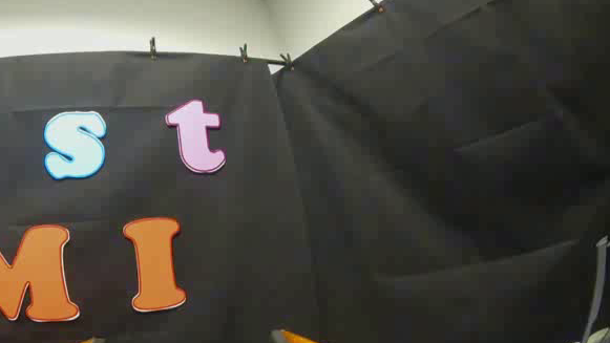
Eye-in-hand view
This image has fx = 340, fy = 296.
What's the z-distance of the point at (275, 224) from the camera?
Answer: About 1.156 m
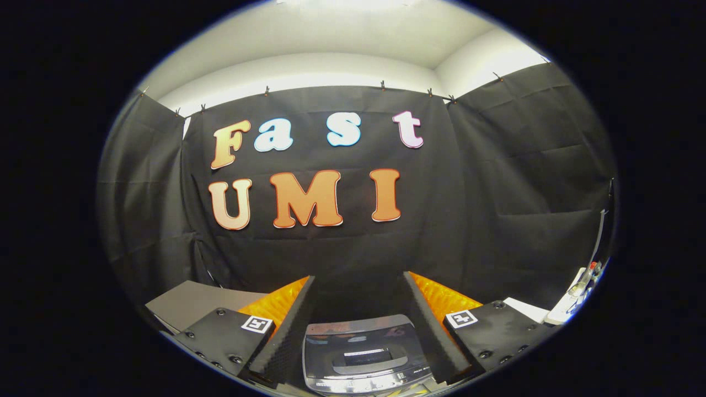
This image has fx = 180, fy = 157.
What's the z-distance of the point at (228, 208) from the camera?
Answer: About 0.805 m
